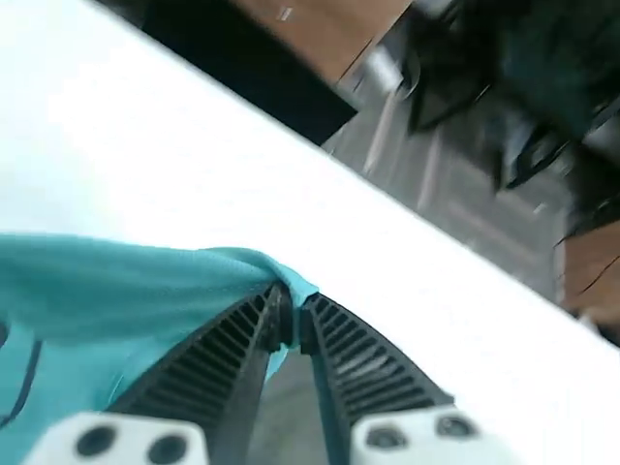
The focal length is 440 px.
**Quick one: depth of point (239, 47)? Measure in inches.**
39.6 in.

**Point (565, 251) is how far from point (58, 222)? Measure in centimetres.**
201.2 cm.

